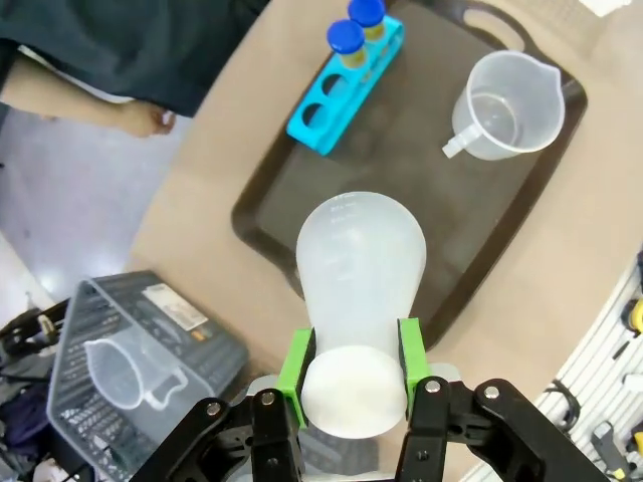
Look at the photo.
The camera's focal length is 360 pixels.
The distance separating the translucent white conical flask @ x=361, y=261 and the spot at pixel x=28, y=400 is roughly 190.1 centimeters.
Of the translucent white conical flask @ x=361, y=261 and the dark tray @ x=412, y=171, the one sitting further away is the dark tray.
Of the spot at pixel x=28, y=400 and the spot at pixel x=249, y=419, the more distant from the viewpoint is the spot at pixel x=28, y=400.
The range from the camera to the spot at pixel x=567, y=150 is 36.7 centimeters.
Measured point to point, the spot at pixel x=567, y=150 and the dark tray @ x=412, y=171 are 20.3 centimeters apart.
Measured from the camera, the spot at pixel x=79, y=255 sits behind the spot at pixel x=536, y=453 by 158.3 centimeters.
